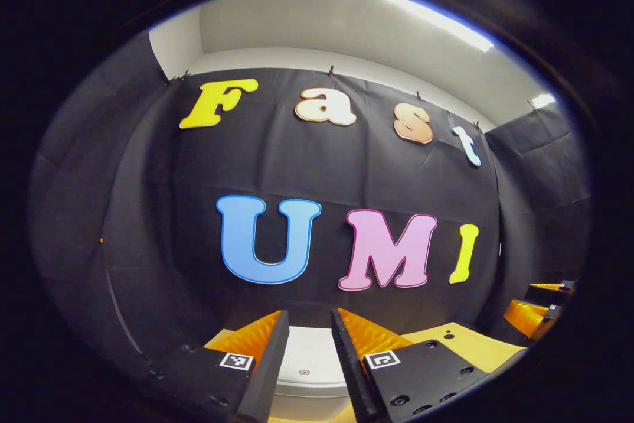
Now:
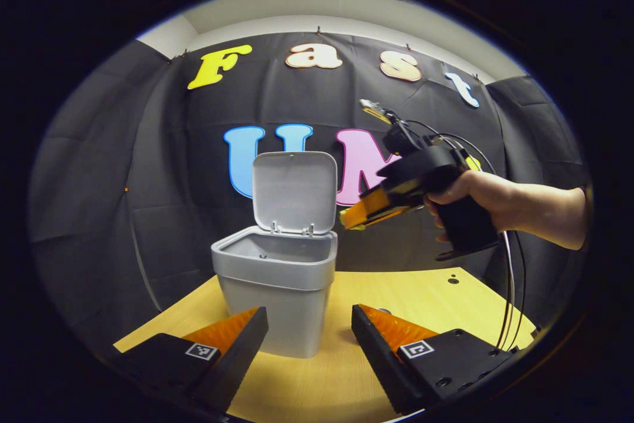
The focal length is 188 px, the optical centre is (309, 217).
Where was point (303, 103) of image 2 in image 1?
[312, 171]
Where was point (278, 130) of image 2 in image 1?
[282, 205]
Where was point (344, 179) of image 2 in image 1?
[351, 265]
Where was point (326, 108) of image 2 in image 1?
[337, 181]
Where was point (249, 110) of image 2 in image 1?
[249, 171]
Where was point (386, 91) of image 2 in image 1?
[399, 159]
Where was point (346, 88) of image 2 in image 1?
[360, 155]
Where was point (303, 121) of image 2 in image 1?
[310, 196]
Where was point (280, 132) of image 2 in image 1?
[284, 208]
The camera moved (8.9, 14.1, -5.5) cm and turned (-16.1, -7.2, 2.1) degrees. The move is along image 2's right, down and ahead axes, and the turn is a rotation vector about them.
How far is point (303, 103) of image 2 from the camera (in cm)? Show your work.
In image 1: (312, 171)
Lens distortion: too large to triangulate
Estimated depth ≈ 55.2 cm
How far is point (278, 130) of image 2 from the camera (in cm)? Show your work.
In image 1: (282, 205)
Lens distortion: too large to triangulate
Estimated depth ≈ 57.6 cm
